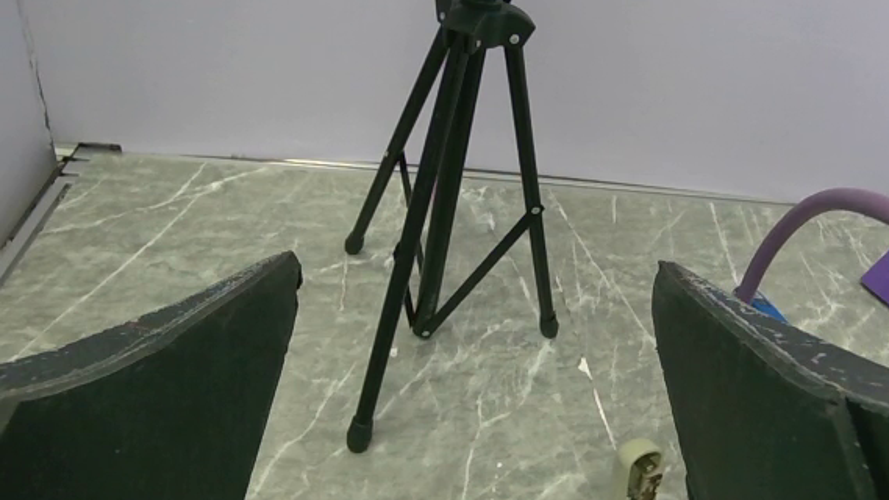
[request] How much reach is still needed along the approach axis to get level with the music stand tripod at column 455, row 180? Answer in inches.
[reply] 8.7
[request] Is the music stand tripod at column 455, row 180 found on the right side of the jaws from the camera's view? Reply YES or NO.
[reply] NO
